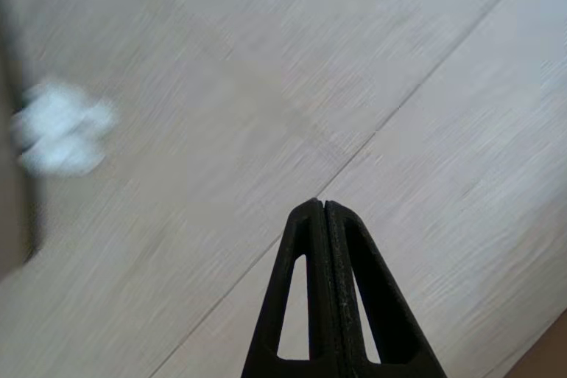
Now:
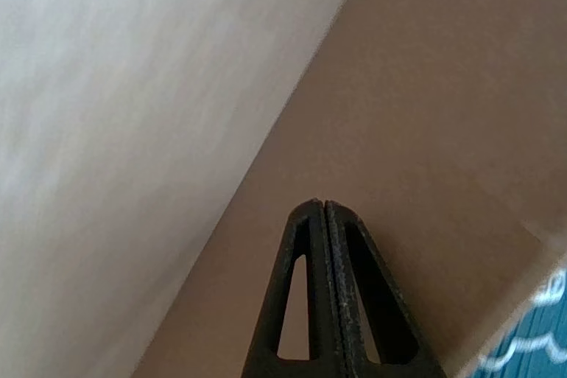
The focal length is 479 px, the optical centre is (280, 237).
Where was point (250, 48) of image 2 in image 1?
[505, 341]
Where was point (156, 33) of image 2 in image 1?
[464, 336]
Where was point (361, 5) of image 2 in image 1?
[566, 326]
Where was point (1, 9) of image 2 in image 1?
hidden
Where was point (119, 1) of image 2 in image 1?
[451, 325]
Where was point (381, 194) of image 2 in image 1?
out of view
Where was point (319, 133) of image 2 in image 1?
out of view
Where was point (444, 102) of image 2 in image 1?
out of view
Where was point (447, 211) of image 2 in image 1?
out of view
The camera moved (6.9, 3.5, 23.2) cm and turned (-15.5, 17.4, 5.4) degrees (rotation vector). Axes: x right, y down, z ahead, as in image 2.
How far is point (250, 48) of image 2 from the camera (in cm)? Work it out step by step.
Same point in image 1: (505, 341)
Lens distortion: small
Corrected for the turn = (505, 341) rotated by (15.5, -17.4, -5.4) degrees = (345, 193)
Parallax in y = 193 − 48 = 145 px
Pixels from centre = 193 − 237 = -44 px
Depth = (focal length × move down − pixels from centre × move ahead) / parallax = (479 × 3.5 − (-44) × 23.2) / 145 = (1676.5 − (-1020.8)) / 145 = 2697.3 / 145 = 18.6 cm
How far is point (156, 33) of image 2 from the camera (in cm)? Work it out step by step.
Same point in image 1: (464, 336)
Lens distortion: small
Corrected for the turn = (464, 336) rotated by (15.5, -17.4, -5.4) degrees = (310, 192)
Parallax in y = 192 − 33 = 159 px
Pixels from centre = 192 − 237 = -45 px
Depth = (focal length × move down − pixels from centre × move ahead) / parallax = (479 × 3.5 − (-45) × 23.2) / 159 = (1676.5 − (-1044)) / 159 = 2720.5 / 159 = 17.1 cm
